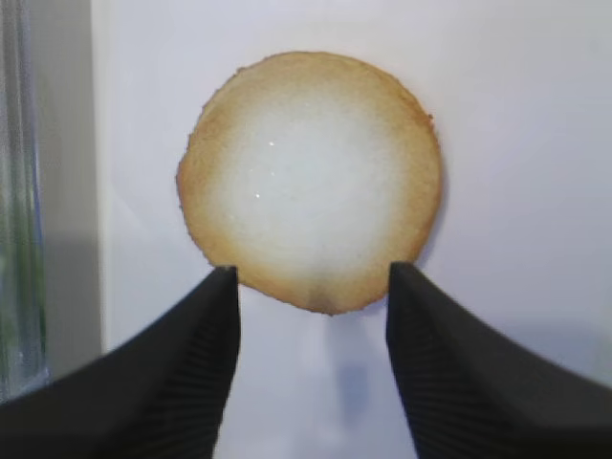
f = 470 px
Prompt: Okay, the spot at (343, 185) versus the spot at (397, 299): which one's closer to the camera?
Response: the spot at (397, 299)

Prompt: Range to the spot at (416, 232)?
Response: 6.4 inches

Prompt: Give the depth of the spot at (424, 356) relative to the camera.
Response: 3.6 inches

Prompt: Range to the spot at (142, 238)?
Response: 8.1 inches

Prompt: Distance from the spot at (207, 143) to the spot at (343, 185)?
Response: 2.1 inches

